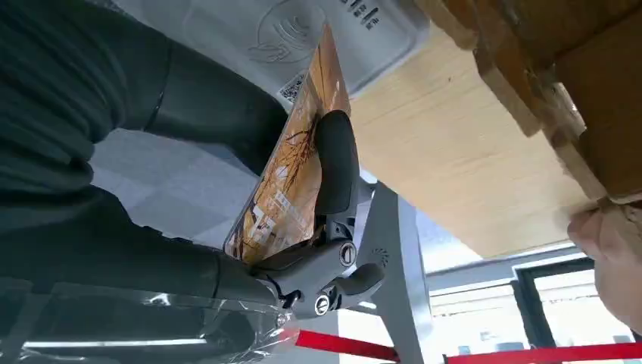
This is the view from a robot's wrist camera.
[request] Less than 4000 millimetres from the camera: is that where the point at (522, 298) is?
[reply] yes
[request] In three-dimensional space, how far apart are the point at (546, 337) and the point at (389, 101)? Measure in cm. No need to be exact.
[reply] roughly 313 centimetres
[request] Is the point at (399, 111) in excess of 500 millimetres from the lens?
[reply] no
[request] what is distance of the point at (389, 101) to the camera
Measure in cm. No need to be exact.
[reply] roughly 21 centimetres
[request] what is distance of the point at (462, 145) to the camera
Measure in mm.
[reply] roughly 254 millimetres
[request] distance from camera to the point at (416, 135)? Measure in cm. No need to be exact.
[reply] roughly 24 centimetres
